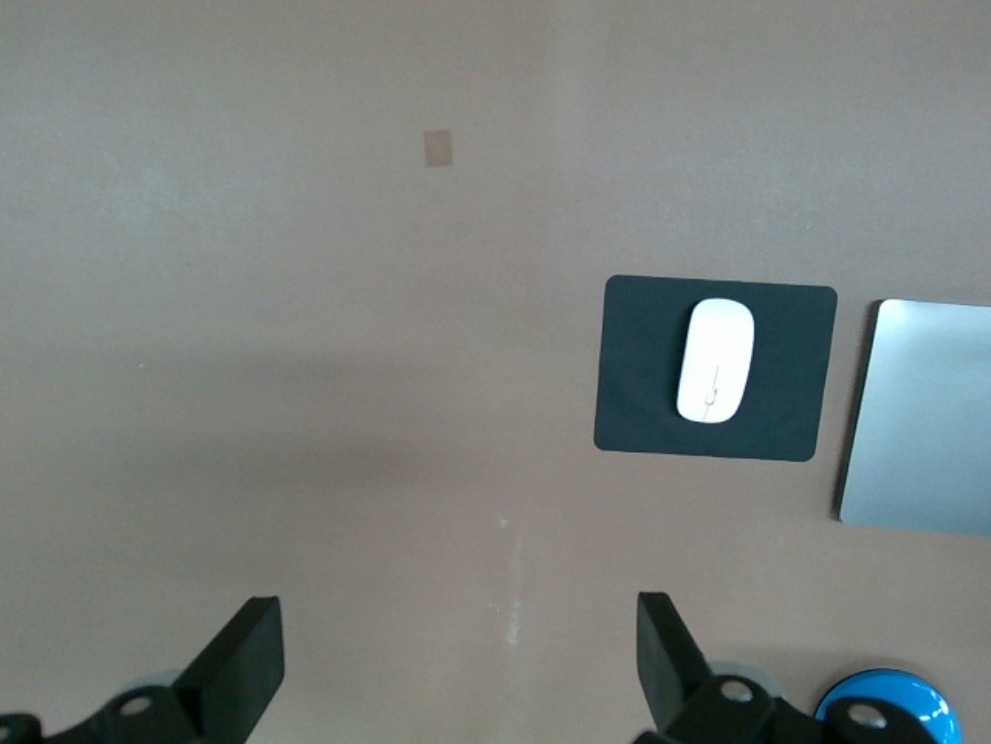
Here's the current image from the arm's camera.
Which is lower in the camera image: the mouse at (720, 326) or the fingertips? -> the fingertips
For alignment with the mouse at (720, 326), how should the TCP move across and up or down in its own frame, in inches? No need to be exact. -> right: 8 in, up: 3 in
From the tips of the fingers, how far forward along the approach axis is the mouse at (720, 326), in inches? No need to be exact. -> 14 in
